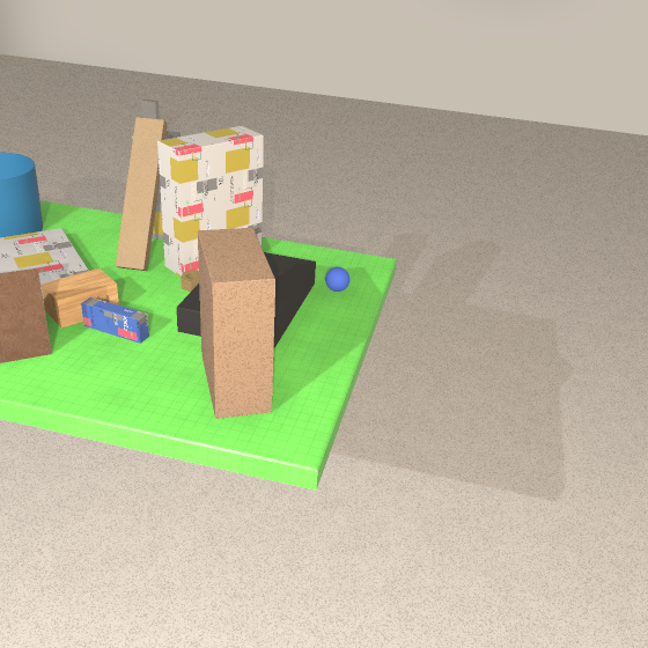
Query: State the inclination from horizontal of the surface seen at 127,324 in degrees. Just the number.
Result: 89
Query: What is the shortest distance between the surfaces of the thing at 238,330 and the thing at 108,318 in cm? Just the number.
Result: 8.0
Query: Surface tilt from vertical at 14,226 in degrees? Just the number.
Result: 2
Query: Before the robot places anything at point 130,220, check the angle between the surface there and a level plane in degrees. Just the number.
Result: 56
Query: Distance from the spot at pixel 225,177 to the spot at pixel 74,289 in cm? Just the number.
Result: 26.0
